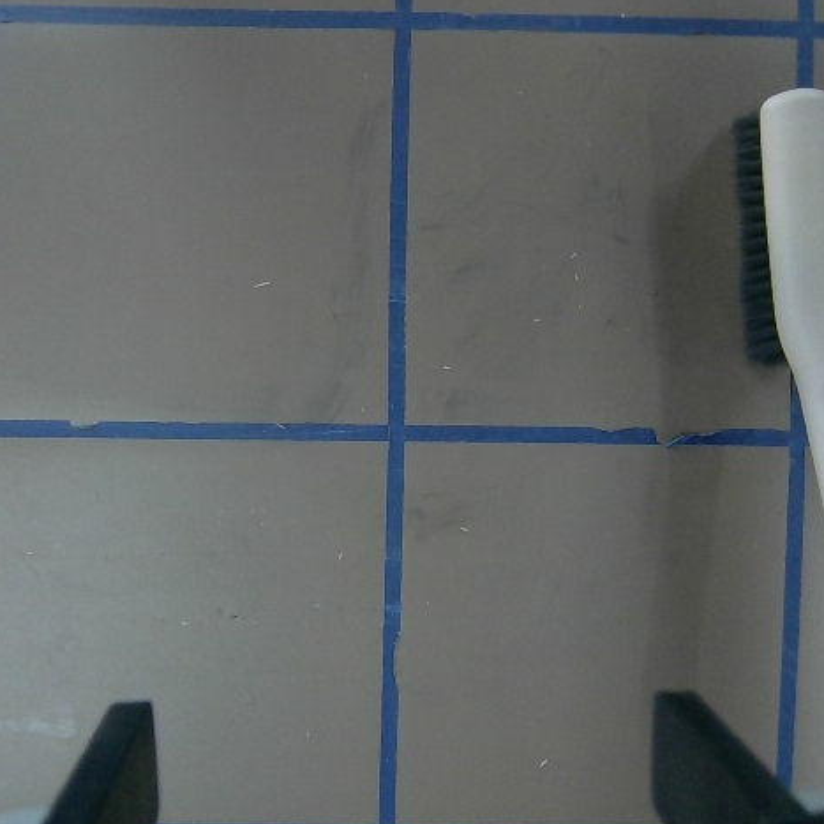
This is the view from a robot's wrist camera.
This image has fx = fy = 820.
what's the in-plane offset to the brush from the tool tip's line
right by 220 millimetres, up by 150 millimetres
After a 200 millimetres push forward along its pointing axis, is the end effector still shy of the brush?
yes
